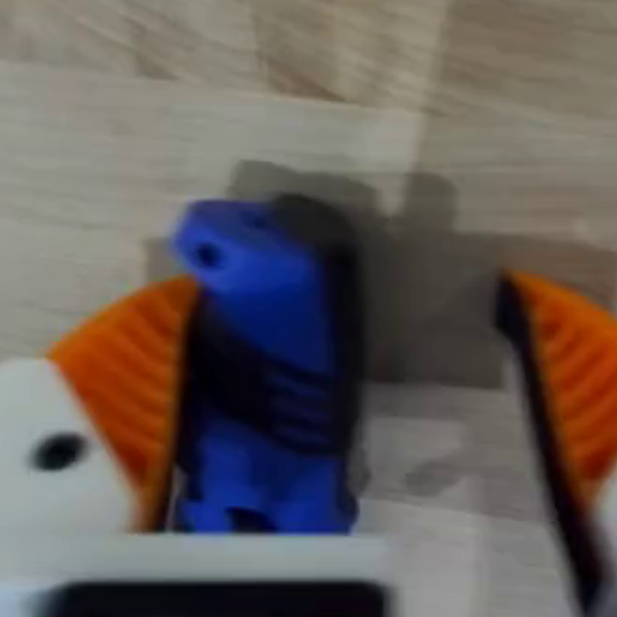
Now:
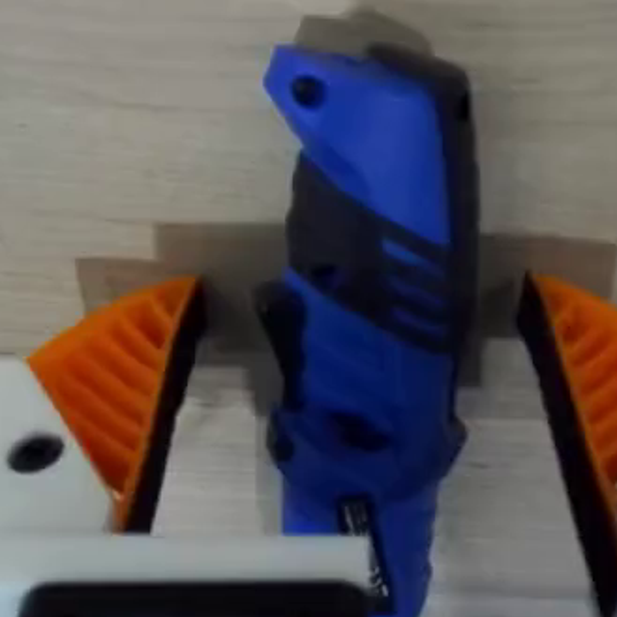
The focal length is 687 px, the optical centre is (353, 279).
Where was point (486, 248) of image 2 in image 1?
[376, 356]
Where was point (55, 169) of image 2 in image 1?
[6, 268]
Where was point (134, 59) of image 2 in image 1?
[67, 186]
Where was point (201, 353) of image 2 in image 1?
hidden
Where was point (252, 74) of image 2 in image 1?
[166, 203]
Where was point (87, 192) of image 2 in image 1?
[32, 287]
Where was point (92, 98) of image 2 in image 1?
[35, 214]
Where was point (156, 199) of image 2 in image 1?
[89, 297]
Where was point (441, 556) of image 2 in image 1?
out of view
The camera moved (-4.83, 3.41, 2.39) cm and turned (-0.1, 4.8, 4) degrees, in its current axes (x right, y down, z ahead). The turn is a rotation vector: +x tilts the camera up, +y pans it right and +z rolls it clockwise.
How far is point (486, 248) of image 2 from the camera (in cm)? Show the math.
Match in image 1: (376, 356)
Lens distortion: small
With the camera's turn undone = (376, 356) rotated by (0.1, -4.8, -4) degrees = (324, 355)
Parallax in x = 324 - 486 = -162 px
Pixels from centre = 324 - 353 = -29 px
Depth = (focal length * move right - pixels from centre * move ahead) / parallax = (687 * (-4.83) - (-29) * 2.39) / (-162) = (-3318.21 - (-69.31)) / (-162) = -3248.9 / (-162) = 20.1 cm
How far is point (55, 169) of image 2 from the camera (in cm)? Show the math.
Match in image 1: (6, 268)
Lens distortion: small
With the camera's turn undone = (6, 268) rotated by (0.1, -4.8, -4) degrees = (-70, 294)
Parallax in x = -70 - 55 = -125 px
Pixels from centre = -70 - 353 = -423 px
Depth = (focal length * move right - pixels from centre * move ahead) / parallax = (687 * (-4.83) - (-423) * 2.39) / (-125) = (-3318.21 - (-1010.97)) / (-125) = -2307.24 / (-125) = 18.5 cm
